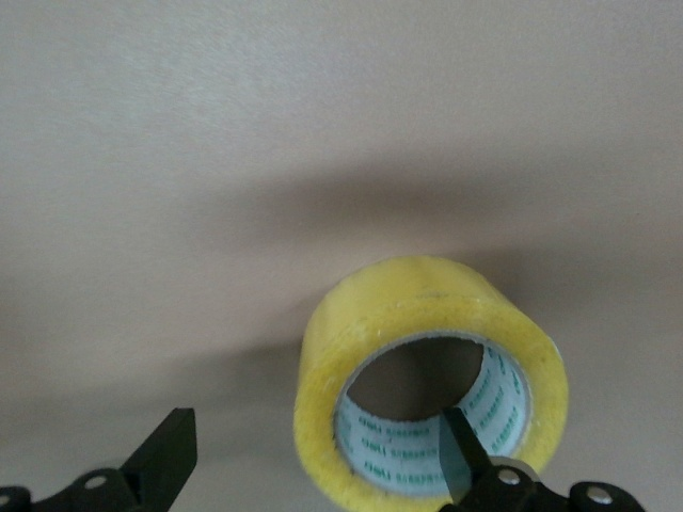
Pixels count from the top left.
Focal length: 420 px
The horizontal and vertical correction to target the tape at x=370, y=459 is 2 cm right and 3 cm down.
